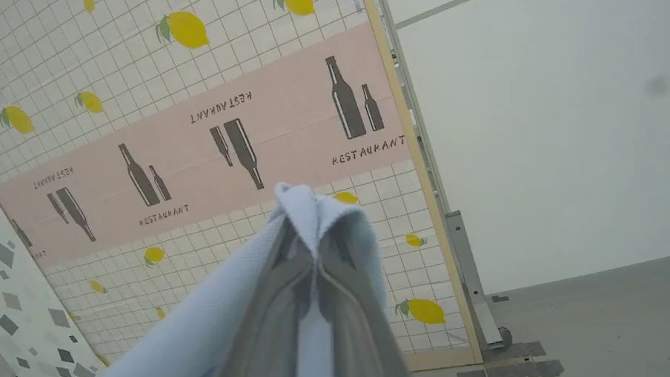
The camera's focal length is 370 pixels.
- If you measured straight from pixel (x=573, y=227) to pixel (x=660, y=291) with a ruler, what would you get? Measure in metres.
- 0.287 metres
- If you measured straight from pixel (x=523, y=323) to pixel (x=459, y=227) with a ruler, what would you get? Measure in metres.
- 0.337 metres
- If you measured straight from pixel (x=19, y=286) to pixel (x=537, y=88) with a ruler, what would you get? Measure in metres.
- 1.693 metres
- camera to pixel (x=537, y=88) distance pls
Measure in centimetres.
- 88.5 centimetres
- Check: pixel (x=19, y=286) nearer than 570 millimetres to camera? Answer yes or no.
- no
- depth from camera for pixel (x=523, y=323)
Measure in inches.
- 42.3 inches
